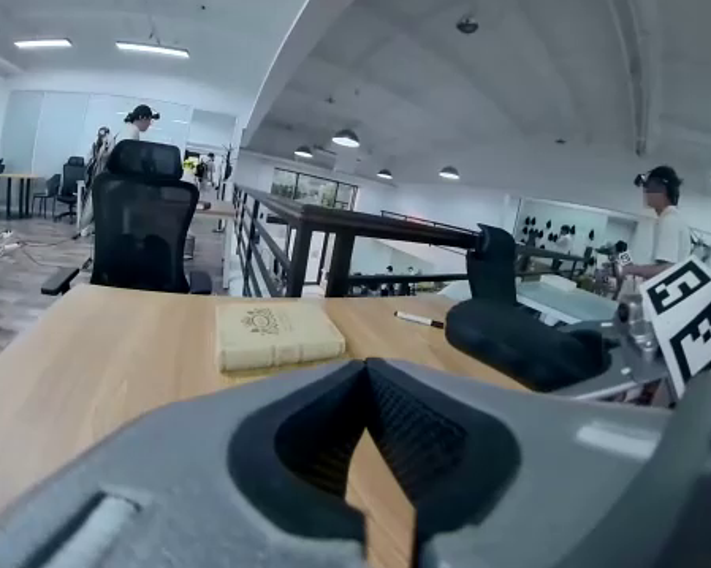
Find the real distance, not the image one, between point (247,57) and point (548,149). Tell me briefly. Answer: Just about 6.61 m.
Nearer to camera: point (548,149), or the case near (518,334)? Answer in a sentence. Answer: That would be the case near (518,334).
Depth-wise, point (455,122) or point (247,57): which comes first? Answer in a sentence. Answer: That would be point (247,57).
